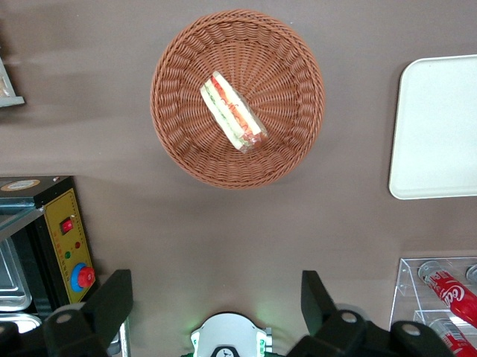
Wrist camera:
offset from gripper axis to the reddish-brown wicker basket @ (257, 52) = right 4.3 cm, then up 21.7 cm
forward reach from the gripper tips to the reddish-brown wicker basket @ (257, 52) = 37.2 cm
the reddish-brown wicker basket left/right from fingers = right 4.3 cm
